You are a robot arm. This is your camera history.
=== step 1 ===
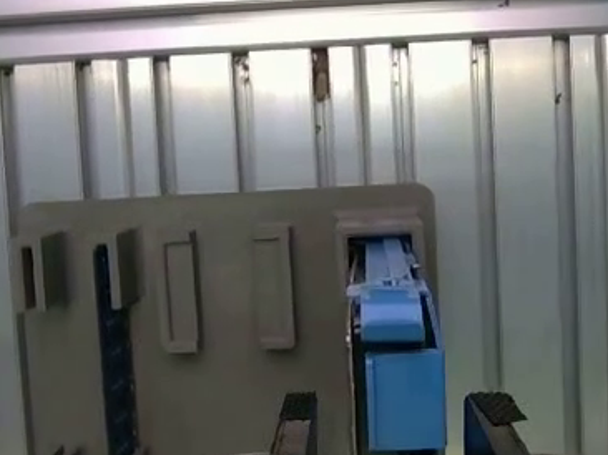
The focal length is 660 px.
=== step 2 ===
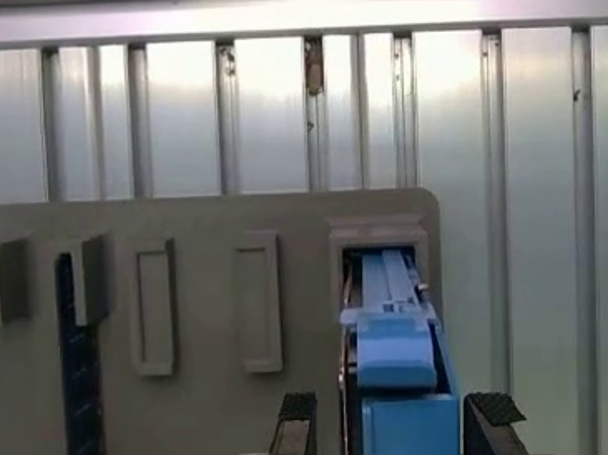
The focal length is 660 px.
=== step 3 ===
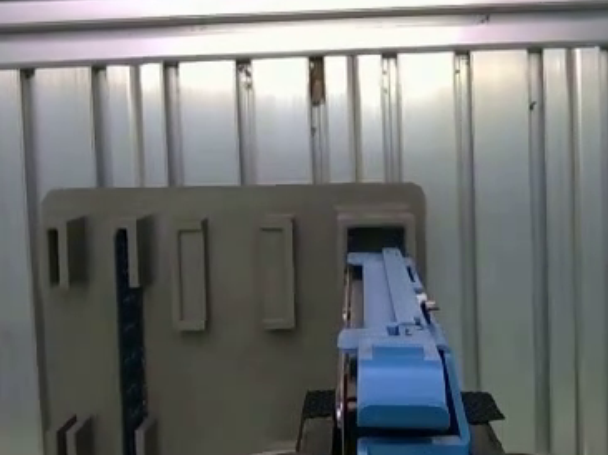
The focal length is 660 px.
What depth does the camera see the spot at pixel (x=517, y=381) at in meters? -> 0.368
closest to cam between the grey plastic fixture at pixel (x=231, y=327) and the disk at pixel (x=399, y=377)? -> disk
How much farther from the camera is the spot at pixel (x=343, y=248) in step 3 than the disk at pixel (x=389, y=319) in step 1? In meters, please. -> 0.159
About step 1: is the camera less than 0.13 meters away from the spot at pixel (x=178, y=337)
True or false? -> false
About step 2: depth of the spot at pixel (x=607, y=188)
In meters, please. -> 0.286
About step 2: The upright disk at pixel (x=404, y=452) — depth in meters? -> 0.142
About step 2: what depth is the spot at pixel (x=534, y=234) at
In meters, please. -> 0.292
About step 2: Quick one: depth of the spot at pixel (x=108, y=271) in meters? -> 0.299
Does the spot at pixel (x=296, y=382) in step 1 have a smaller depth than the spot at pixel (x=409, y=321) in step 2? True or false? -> false
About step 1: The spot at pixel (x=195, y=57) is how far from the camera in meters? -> 0.327
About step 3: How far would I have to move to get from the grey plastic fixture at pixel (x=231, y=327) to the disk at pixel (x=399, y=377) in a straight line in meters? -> 0.245
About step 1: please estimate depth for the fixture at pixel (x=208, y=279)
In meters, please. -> 0.332
